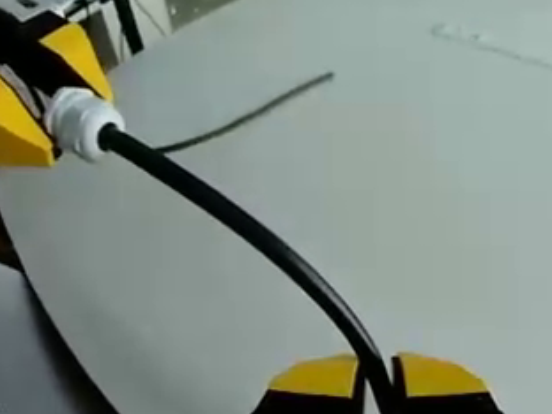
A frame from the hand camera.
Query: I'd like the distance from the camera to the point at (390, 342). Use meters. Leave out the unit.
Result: 0.211
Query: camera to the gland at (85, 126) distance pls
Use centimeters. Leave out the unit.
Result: 10.4
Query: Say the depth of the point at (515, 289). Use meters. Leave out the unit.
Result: 0.209
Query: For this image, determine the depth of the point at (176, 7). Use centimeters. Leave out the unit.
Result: 320.7
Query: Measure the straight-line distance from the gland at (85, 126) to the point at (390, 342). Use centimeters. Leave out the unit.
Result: 19.7
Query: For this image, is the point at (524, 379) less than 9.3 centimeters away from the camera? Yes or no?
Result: No.
